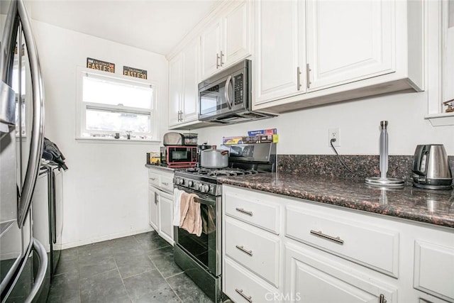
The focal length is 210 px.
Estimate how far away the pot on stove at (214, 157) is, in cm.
211.3
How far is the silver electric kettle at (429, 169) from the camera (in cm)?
101.2
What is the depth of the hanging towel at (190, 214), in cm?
167.3
